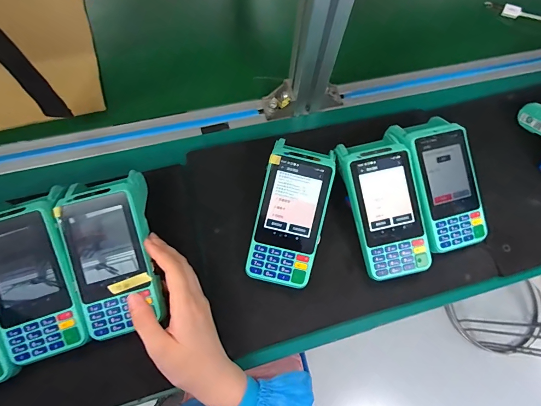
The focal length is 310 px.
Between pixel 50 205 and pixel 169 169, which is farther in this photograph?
pixel 169 169

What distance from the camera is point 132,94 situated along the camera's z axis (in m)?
0.495

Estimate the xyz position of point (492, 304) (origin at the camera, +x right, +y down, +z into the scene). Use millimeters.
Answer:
(812, 371, 1075)

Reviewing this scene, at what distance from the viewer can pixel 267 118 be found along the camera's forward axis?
44.5cm

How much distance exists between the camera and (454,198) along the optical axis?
365 millimetres

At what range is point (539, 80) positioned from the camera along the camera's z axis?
1.555 feet

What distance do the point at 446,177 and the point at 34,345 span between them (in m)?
0.485

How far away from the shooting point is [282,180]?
349mm

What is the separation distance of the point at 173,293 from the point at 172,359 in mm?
57

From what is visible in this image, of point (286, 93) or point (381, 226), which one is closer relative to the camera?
point (381, 226)

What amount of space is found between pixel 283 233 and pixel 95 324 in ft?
0.700

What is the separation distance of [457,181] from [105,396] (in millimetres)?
462

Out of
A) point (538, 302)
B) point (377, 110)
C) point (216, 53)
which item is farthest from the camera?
point (538, 302)

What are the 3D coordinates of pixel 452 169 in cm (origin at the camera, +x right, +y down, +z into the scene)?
(22.4, -4.1, 36.5)

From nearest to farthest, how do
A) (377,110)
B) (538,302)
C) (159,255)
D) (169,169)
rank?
1. (159,255)
2. (169,169)
3. (377,110)
4. (538,302)

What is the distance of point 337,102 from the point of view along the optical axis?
451 millimetres

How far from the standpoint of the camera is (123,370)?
329mm

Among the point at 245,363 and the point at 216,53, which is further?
the point at 216,53

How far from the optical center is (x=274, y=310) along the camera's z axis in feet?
1.142

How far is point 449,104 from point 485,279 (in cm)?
26.2

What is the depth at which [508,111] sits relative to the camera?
1.456 ft

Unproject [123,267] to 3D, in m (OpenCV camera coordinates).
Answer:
(-0.151, 0.067, 0.329)

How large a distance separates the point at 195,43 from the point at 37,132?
1.069 ft
